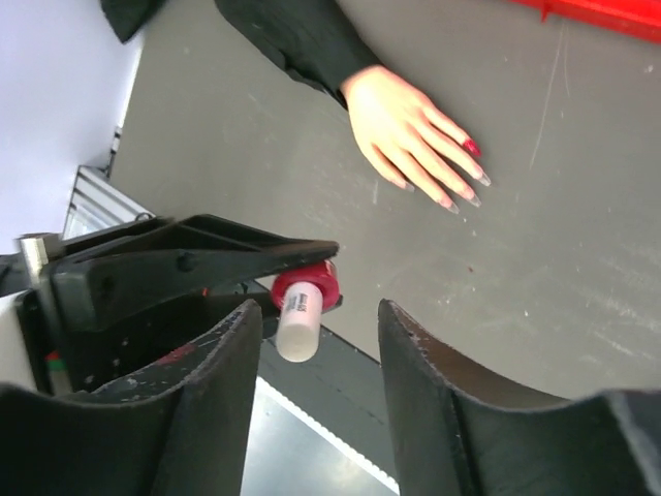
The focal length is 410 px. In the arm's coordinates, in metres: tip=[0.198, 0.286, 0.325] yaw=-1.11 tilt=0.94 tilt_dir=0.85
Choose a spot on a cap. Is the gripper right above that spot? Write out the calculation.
Cap: pixel (297, 322)
Going straight down, the gripper lands at: (457, 263)
Offset right in the image ≈ -0.013 m
Offset up in the image ≈ -0.008 m
Image right, in the arm's axes = (cos(yaw), sin(yaw)) = (cos(-1.11), sin(-1.11)) = (0.445, -0.896)
Image up, in the arm's axes = (-sin(yaw), cos(yaw)) = (0.896, 0.445)
Move = offset right × image right + offset up × image up = -0.013 × (0.445, -0.896) + (-0.008) × (0.896, 0.445) = (-0.013, 0.008) m
New position = tip + move = (0.198, 0.286) + (-0.013, 0.008) = (0.185, 0.294) m
Length of the move = √((-0.013)² + 0.008²) = 0.015 m
Lined up (within 0.02 m)? 0.015 < 0.02, so yes
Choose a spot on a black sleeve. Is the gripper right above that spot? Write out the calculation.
Black sleeve: pixel (294, 36)
Going straight down, the gripper lands at: (457, 263)
Offset right in the image ≈ -0.171 m
Offset up in the image ≈ 0.250 m
Image right, in the arm's axes = (cos(yaw), sin(yaw)) = (cos(-1.11), sin(-1.11)) = (0.445, -0.896)
Image up, in the arm's axes = (-sin(yaw), cos(yaw)) = (0.896, 0.445)
Move = offset right × image right + offset up × image up = -0.171 × (0.445, -0.896) + 0.250 × (0.896, 0.445) = (0.148, 0.264) m
New position = tip + move = (0.198, 0.286) + (0.148, 0.264) = (0.346, 0.550) m
Length of the move = √(0.148² + 0.264²) = 0.303 m
Lined up (within 0.02 m)? 0.303 ≥ 0.02, so no
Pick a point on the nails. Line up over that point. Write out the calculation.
Nails: pixel (472, 147)
Going straight down, the gripper lands at: (457, 263)
Offset right in the image ≈ 0.017 m
Offset up in the image ≈ 0.115 m
Image right, in the arm's axes = (cos(yaw), sin(yaw)) = (cos(-1.11), sin(-1.11)) = (0.445, -0.896)
Image up, in the arm's axes = (-sin(yaw), cos(yaw)) = (0.896, 0.445)
Move = offset right × image right + offset up × image up = 0.017 × (0.445, -0.896) + 0.115 × (0.896, 0.445) = (0.111, 0.036) m
New position = tip + move = (0.198, 0.286) + (0.111, 0.036) = (0.309, 0.322) m
Length of the move = √(0.111² + 0.036²) = 0.117 m
Lined up before moving (within 0.02 m)? 0.117 ≥ 0.02, so no
